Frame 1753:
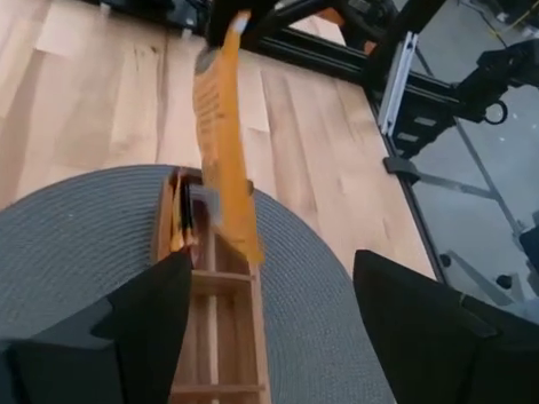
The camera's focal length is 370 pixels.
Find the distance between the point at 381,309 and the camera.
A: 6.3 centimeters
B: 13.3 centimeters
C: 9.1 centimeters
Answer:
C: 9.1 centimeters
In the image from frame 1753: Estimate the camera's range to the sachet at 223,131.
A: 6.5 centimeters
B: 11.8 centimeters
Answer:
B: 11.8 centimeters
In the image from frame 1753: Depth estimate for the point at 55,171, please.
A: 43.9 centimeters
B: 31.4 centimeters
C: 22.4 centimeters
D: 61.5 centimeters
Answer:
B: 31.4 centimeters
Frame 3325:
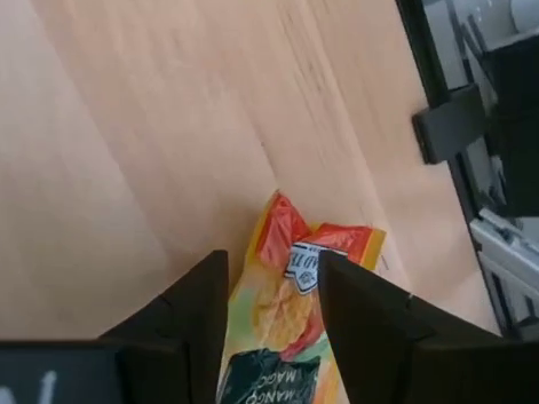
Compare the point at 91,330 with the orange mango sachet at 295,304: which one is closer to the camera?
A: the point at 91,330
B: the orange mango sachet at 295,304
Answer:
A: the point at 91,330
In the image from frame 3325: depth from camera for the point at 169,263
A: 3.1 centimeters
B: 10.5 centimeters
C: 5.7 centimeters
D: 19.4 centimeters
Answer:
B: 10.5 centimeters
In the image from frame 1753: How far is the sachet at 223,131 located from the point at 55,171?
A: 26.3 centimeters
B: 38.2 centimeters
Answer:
A: 26.3 centimeters
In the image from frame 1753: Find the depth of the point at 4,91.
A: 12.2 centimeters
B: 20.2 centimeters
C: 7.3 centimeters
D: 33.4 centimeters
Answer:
D: 33.4 centimeters
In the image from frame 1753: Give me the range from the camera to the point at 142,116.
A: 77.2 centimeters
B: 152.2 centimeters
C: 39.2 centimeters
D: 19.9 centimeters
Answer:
C: 39.2 centimeters
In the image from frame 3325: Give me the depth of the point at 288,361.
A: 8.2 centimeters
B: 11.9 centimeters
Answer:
B: 11.9 centimeters
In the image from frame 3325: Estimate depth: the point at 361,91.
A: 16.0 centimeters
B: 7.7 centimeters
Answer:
A: 16.0 centimeters
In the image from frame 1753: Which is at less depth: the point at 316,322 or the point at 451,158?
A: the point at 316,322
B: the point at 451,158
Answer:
A: the point at 316,322
